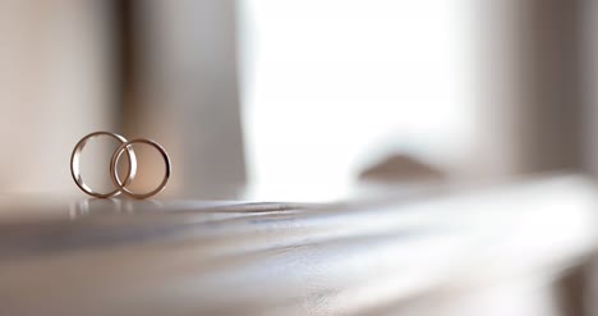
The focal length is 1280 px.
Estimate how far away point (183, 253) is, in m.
0.283
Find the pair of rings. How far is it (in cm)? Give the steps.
Position in the image: (114, 166)
Edge pixels: (70, 163), (170, 169)
Size in the image = sqrt((170 - 70)^2 + (169 - 163)^2) = 100 px
Real size ≈ 3.1 cm
Depth = focal length * real size / size in the image = 1280 * 3.1 / 100 = 39.7 cm
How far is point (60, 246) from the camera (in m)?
0.258
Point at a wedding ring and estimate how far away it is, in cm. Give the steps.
Position in the image: (78, 166)
Edge pixels: (70, 168), (136, 159)
Size in the image = sqrt((136 - 70)^2 + (168 - 159)^2) = 67 px
Real size ≈ 2.1 cm
Depth = focal length * real size / size in the image = 1280 * 2.1 / 67 = 40.1 cm
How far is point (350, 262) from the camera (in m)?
0.360
